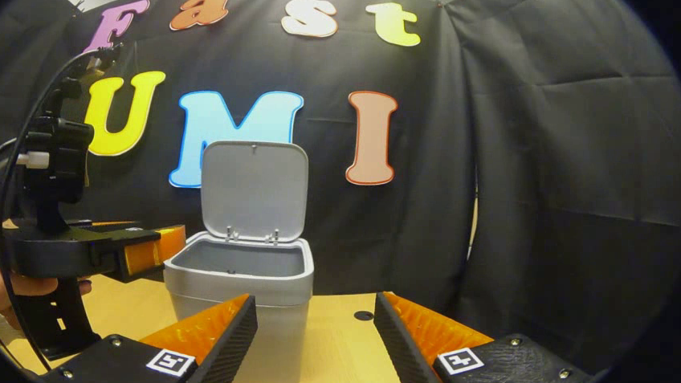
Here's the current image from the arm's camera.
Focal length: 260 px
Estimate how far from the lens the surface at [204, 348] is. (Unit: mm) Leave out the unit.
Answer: 79
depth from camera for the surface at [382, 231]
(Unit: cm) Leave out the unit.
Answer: 82.1
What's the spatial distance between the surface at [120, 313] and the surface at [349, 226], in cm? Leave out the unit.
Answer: 73.5
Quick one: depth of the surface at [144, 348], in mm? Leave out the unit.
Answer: 57
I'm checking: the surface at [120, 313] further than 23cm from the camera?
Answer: Yep
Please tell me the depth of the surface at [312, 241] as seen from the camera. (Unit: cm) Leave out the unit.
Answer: 74.9
